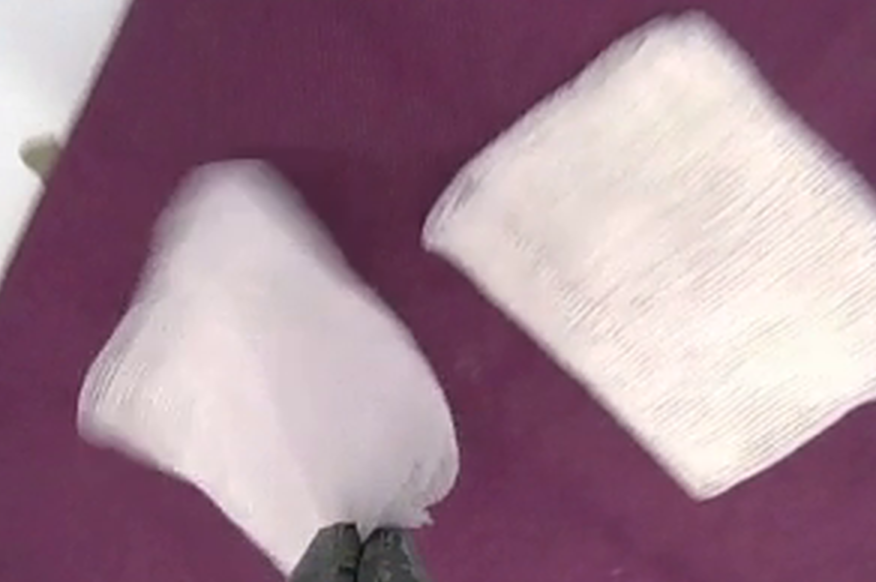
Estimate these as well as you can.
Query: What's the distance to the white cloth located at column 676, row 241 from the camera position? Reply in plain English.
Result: Relative to the camera, the white cloth located at column 676, row 241 sits at a depth of 17.2 cm.
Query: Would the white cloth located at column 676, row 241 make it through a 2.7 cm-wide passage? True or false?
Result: False
